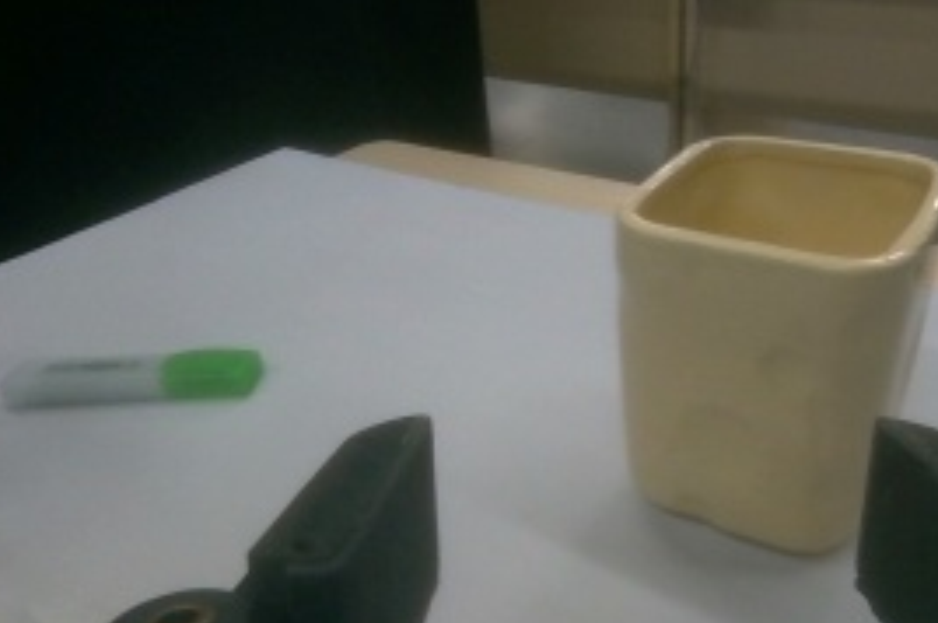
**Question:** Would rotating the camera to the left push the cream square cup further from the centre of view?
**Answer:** Yes

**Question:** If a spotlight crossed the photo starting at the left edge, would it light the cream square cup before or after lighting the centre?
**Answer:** After

